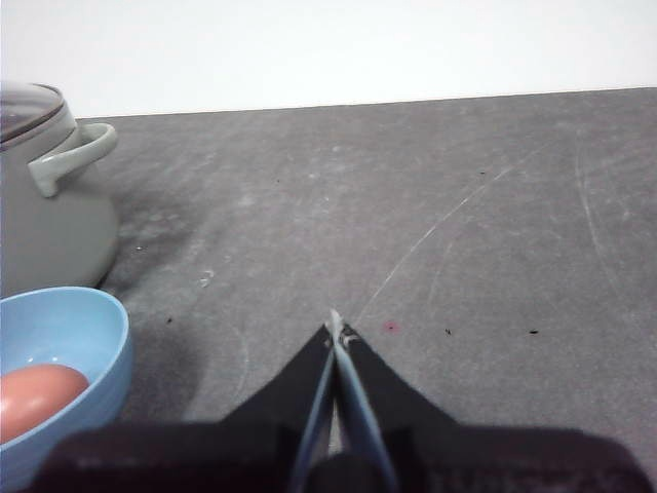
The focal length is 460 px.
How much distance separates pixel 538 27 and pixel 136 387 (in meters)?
0.681

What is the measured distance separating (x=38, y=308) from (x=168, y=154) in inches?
15.12

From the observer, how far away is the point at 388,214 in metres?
0.440

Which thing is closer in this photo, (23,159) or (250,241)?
(23,159)

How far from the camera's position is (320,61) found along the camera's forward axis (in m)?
0.723

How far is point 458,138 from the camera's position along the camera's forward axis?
0.590 metres

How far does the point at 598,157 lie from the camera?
0.502 metres

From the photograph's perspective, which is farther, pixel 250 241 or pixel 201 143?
pixel 201 143

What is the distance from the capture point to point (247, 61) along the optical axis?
73.5cm

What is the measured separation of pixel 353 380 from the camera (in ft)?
0.314

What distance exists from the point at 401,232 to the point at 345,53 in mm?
416

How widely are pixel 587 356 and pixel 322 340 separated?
22.4cm

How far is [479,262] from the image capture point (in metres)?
0.363

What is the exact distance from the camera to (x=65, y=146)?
316 millimetres

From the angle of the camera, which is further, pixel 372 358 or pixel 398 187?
pixel 398 187

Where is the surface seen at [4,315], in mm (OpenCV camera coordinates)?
(-197, 42, 275)

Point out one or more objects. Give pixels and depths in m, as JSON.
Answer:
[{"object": "plate", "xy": [72, 329], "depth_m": 0.287}, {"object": "egg", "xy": [40, 399], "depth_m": 0.236}]

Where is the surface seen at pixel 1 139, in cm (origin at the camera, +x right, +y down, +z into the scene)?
(-19.9, -6.3, 27.4)
